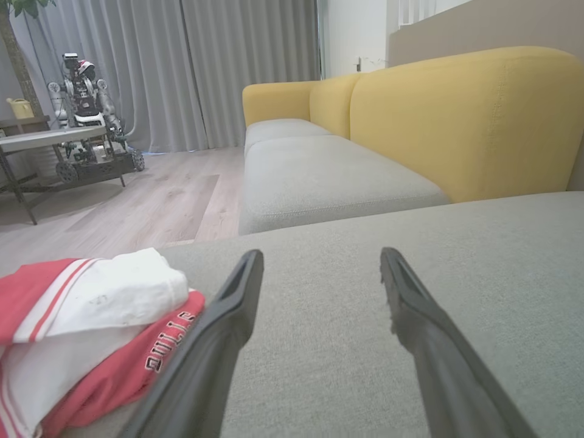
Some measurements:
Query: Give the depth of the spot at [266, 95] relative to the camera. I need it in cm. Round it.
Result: Roughly 280cm.
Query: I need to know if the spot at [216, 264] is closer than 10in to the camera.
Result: No.
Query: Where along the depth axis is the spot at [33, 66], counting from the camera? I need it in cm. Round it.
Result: Roughly 320cm.
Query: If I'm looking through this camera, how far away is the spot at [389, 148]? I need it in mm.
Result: Roughly 1188mm.
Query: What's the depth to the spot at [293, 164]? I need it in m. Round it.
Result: Roughly 1.02m.
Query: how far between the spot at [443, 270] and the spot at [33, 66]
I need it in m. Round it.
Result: Roughly 4.32m.
